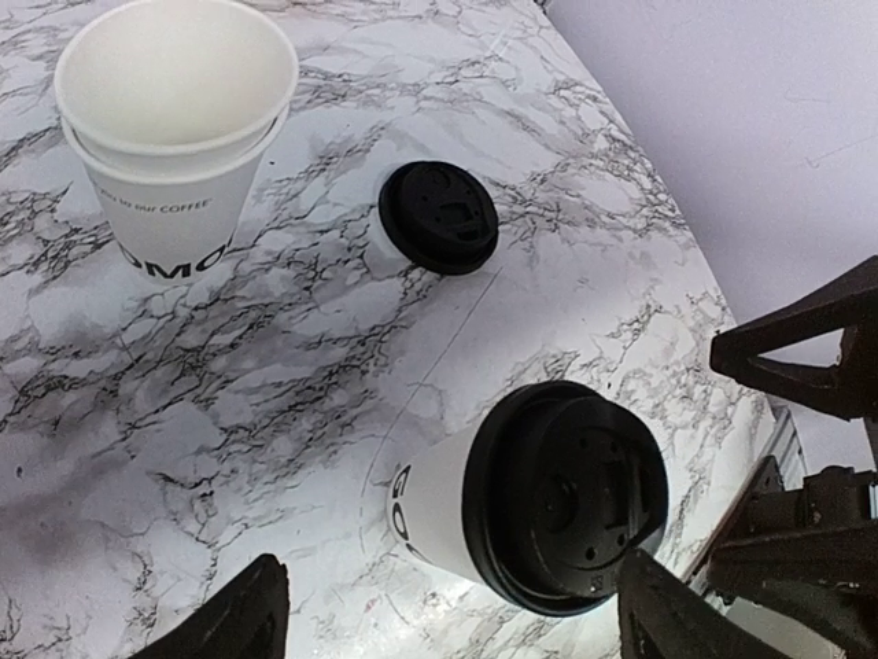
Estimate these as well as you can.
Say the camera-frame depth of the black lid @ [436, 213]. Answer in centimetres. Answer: Roughly 29.2 cm.
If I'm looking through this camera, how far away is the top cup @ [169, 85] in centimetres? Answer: 14.8 cm from the camera.
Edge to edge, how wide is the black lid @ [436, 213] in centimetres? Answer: About 8.7 cm across.
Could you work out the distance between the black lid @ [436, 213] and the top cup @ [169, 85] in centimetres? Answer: The distance is about 18.2 cm.
